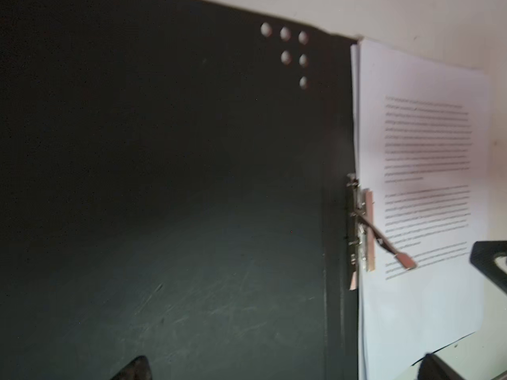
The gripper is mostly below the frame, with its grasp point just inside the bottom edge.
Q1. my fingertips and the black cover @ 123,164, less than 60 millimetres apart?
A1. nope

